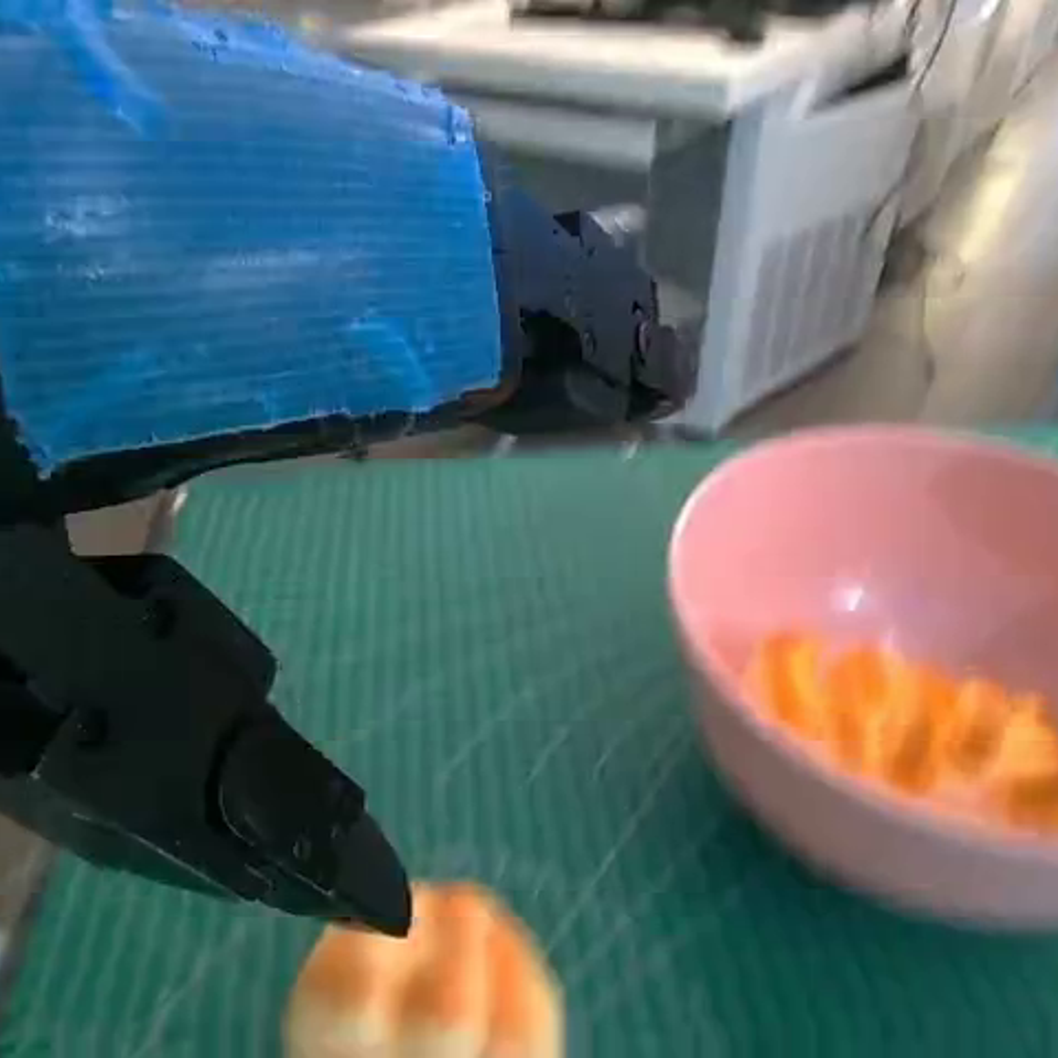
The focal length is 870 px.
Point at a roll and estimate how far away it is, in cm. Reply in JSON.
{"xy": [426, 1003], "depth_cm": 21.6}
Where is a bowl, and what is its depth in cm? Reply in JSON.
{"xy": [951, 574], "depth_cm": 34.4}
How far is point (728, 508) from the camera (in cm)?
31.3
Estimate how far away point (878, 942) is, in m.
0.274
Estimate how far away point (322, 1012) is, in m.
0.217
